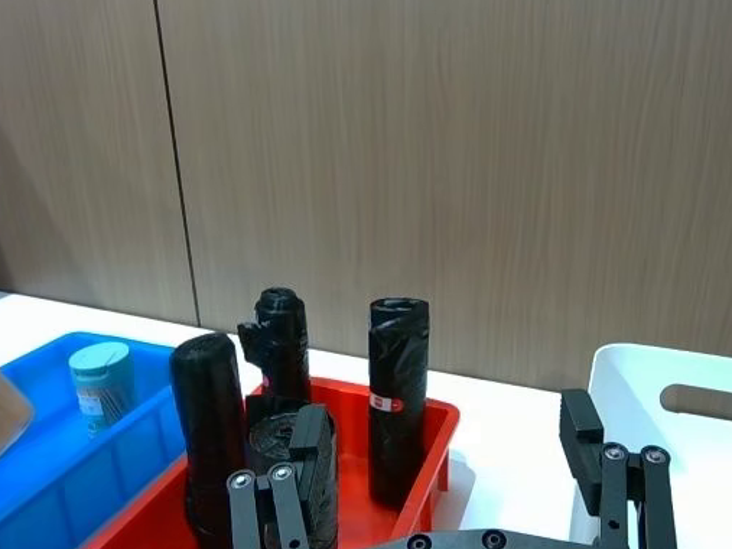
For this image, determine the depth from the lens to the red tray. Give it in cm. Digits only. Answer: 36.1
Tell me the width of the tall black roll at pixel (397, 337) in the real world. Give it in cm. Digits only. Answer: 4.1
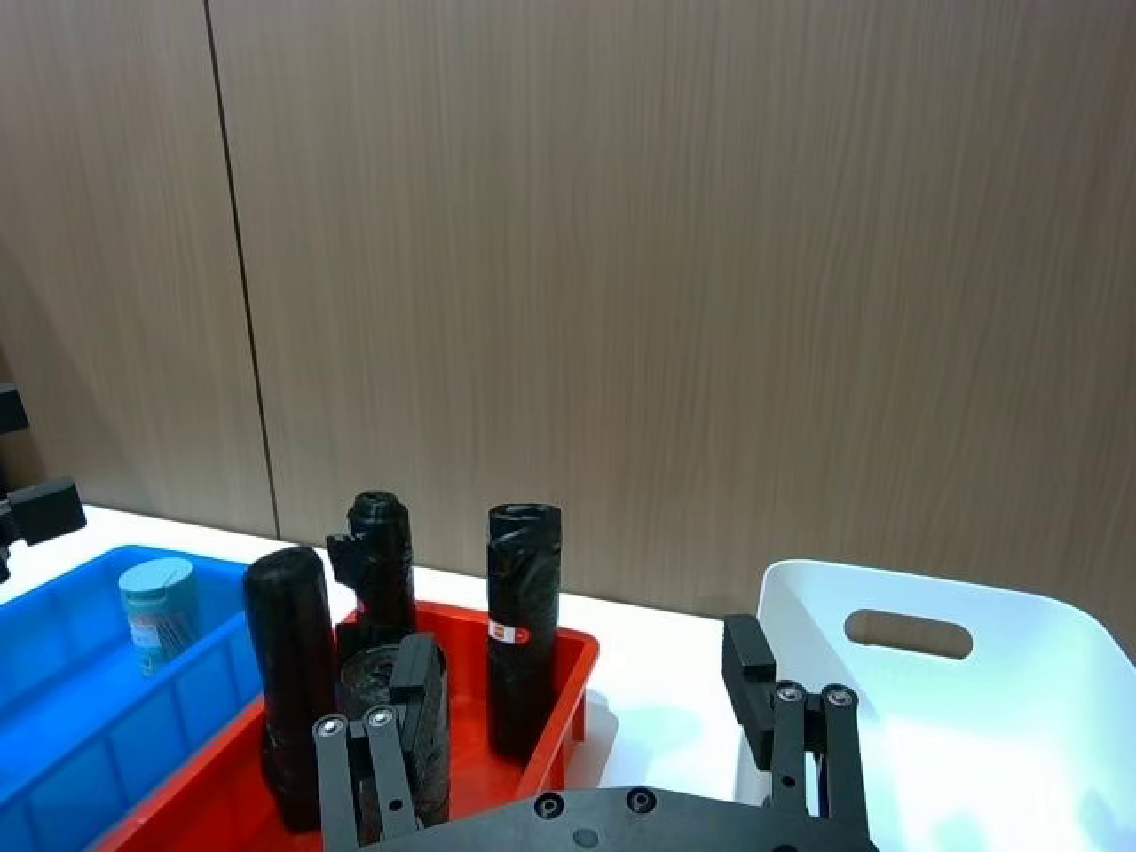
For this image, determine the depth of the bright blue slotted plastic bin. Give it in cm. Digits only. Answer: 37.9
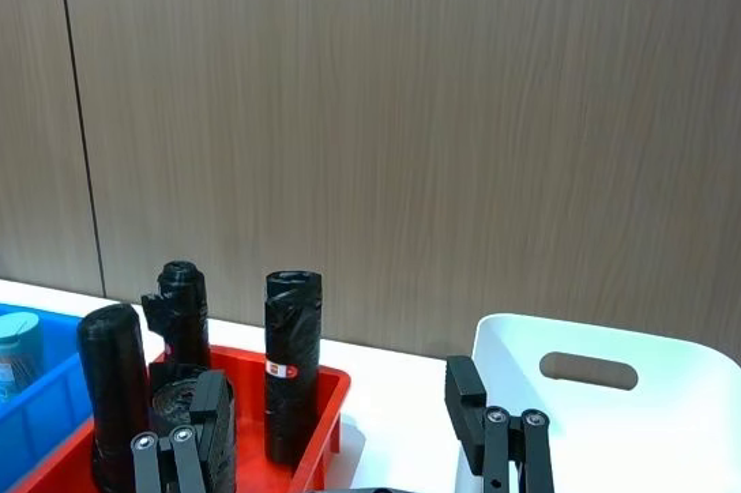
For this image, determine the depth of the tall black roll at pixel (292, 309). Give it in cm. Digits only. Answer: 41.5
